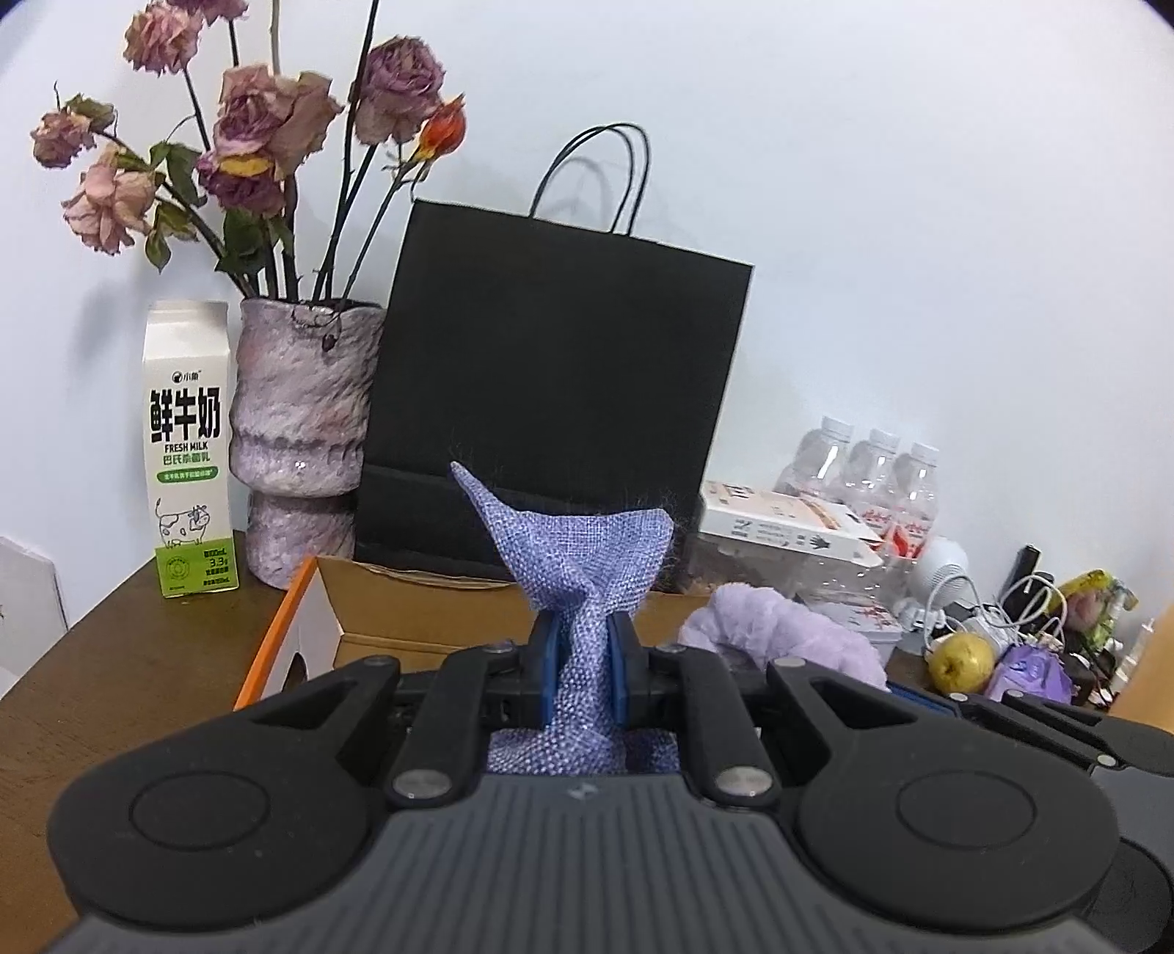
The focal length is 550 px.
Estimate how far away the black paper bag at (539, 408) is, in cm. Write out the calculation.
True size ≈ 24.8 cm
Opposite edges: (375, 376), (711, 443)
Size in pixels = √((711 - 375)² + (443 - 376)²) = 343 px
Distance = focal length × true size / size in pixels = 550 × 24.8 / 343 = 39.8 cm
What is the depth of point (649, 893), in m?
0.042
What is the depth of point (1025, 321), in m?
0.487
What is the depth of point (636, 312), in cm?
36.6
